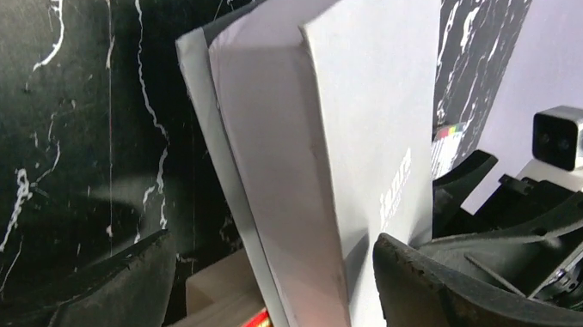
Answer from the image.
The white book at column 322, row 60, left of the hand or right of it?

right

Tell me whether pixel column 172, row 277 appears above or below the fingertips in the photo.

below

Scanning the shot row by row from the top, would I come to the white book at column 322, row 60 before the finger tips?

yes

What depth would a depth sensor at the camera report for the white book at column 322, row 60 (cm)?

9.2 centimeters

